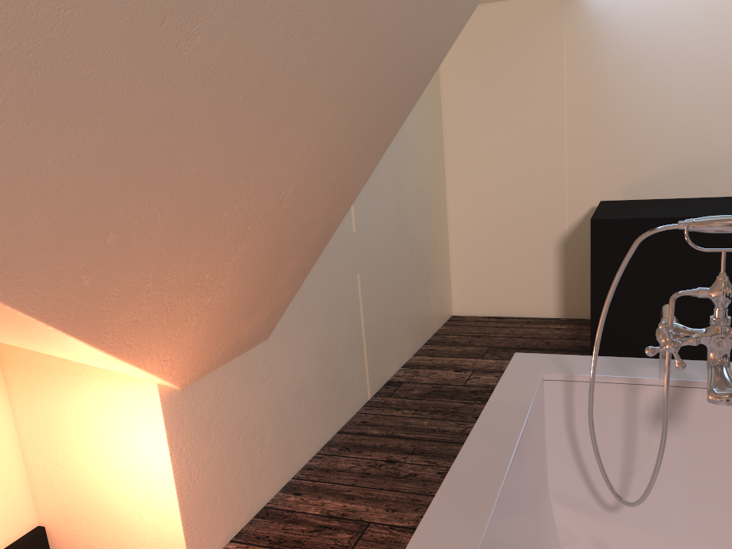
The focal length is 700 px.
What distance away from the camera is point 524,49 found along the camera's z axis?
4183 mm

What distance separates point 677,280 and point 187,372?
87.7 inches

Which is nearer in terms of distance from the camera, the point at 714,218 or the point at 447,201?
the point at 714,218

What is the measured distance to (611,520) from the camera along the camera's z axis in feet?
4.95

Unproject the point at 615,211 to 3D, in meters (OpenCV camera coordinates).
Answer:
(1.20, -0.30, 3.39)

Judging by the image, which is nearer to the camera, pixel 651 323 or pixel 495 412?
pixel 495 412

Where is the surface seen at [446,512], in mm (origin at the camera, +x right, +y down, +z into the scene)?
(117, 347, 1012)

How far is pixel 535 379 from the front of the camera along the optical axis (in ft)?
4.98

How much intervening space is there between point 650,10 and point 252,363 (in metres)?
3.06

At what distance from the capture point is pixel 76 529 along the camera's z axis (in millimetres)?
2112

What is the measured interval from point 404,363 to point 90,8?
3125 millimetres

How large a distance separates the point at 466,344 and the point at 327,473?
1651 millimetres

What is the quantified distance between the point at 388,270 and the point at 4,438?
1937 millimetres

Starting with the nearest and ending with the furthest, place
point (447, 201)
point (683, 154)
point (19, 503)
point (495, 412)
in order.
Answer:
point (495, 412) < point (19, 503) < point (683, 154) < point (447, 201)

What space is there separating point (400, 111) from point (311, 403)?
4.10ft

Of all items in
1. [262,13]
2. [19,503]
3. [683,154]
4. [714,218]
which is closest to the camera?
[262,13]

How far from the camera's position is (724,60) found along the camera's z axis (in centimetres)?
383

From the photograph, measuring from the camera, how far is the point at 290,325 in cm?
253

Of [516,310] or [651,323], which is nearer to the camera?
[651,323]

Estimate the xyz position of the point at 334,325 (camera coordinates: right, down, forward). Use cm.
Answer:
(-13, 21, 289)

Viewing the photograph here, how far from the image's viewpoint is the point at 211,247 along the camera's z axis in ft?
4.76

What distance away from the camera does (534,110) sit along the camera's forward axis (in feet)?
13.9

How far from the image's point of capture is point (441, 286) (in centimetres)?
443
